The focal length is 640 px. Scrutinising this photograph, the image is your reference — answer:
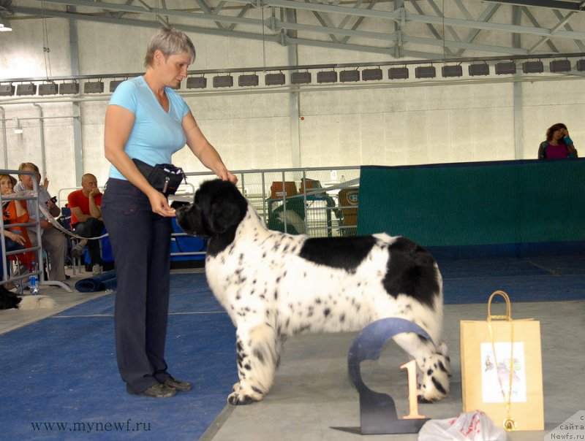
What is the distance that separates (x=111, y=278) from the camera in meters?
8.11

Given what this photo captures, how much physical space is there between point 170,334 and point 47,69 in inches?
697

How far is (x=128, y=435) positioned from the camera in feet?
9.36

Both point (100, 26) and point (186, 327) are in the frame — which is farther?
point (100, 26)

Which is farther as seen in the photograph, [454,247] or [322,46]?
[322,46]

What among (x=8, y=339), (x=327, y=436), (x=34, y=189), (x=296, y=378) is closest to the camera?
(x=327, y=436)

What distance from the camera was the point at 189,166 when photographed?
20.3 m

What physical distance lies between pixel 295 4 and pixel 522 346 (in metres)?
14.2

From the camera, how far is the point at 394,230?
9.12m

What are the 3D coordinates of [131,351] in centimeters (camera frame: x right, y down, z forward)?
(-86, 70, 338)

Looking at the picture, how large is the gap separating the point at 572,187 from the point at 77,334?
280 inches

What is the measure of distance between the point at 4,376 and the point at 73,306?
2.81m

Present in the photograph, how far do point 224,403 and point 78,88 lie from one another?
57.1ft

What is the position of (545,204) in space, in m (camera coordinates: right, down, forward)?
(3.63, -0.23, 9.15)

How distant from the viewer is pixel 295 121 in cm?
2005

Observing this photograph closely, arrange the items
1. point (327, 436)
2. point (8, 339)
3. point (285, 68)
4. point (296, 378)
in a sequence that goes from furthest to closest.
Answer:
point (285, 68) → point (8, 339) → point (296, 378) → point (327, 436)

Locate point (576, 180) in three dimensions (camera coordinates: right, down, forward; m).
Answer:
(4.07, -0.57, 9.13)

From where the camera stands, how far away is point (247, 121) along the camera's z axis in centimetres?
2023

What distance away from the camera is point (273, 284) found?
10.4 ft

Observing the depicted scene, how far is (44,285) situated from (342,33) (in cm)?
1253

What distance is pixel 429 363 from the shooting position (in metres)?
3.10

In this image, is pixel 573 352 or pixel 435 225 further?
pixel 435 225

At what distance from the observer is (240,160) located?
2020cm
